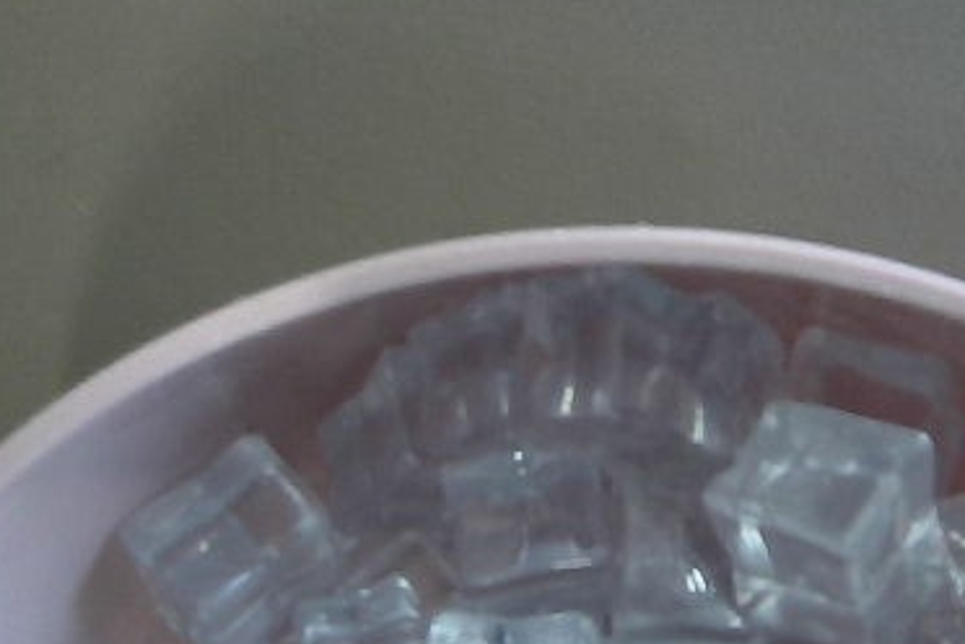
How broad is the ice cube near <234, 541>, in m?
about 0.027m
